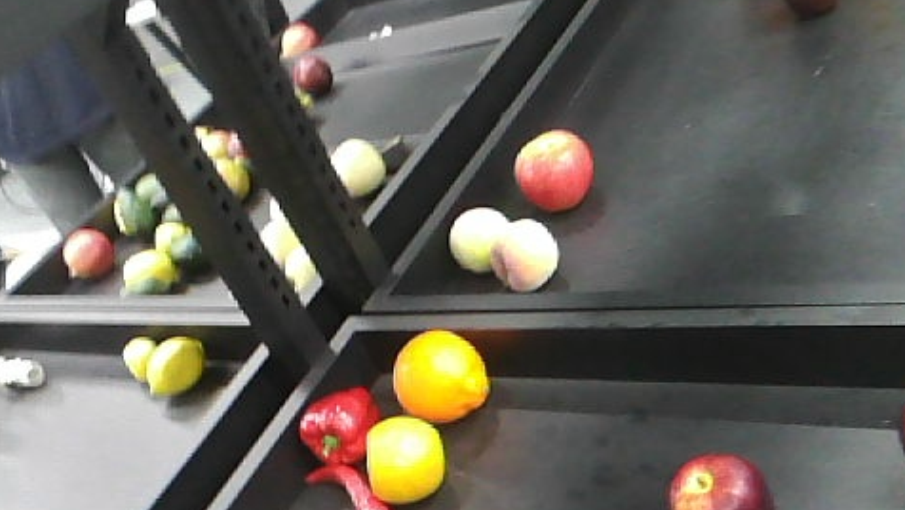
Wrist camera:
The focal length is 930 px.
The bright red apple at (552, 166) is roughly 9.9 cm across.
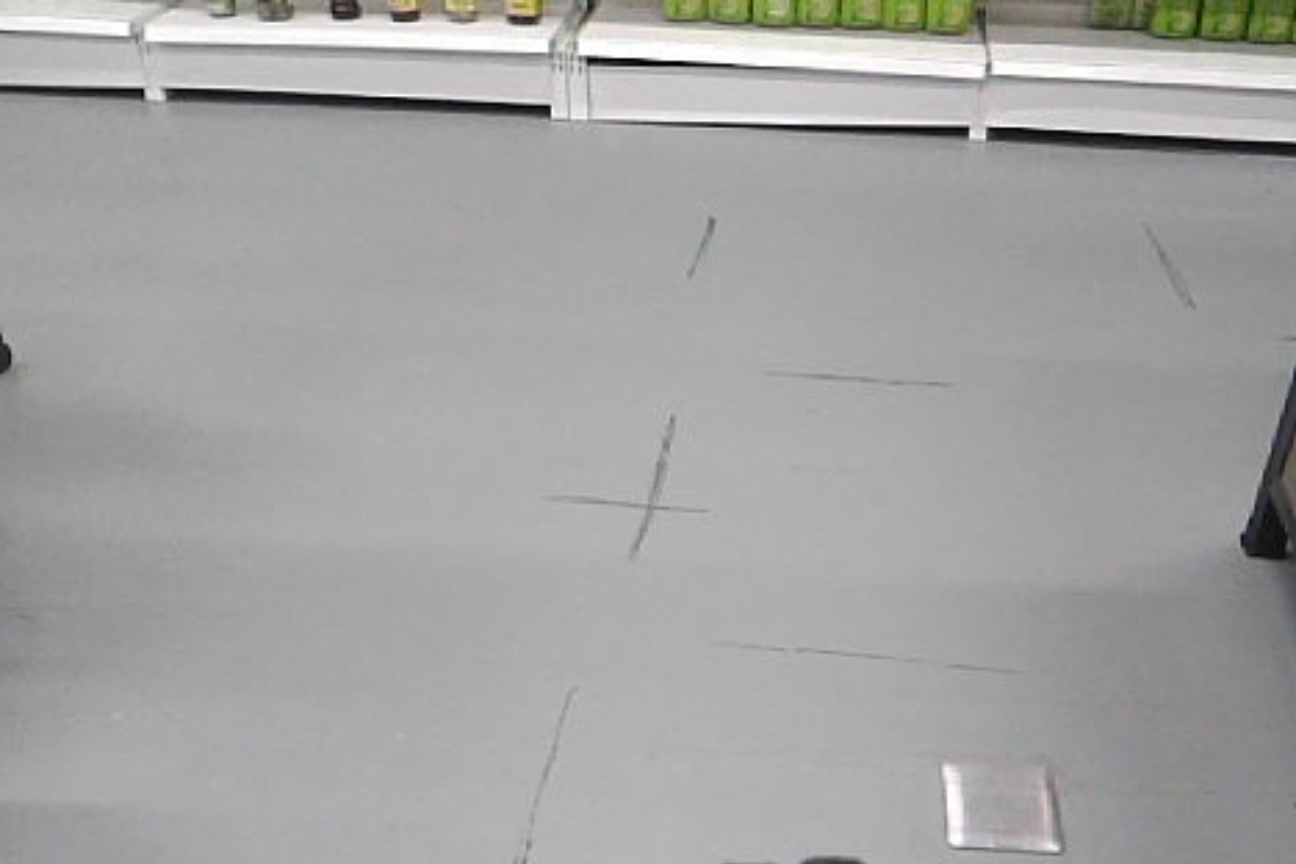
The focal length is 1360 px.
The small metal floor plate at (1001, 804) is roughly 11.6 cm across.
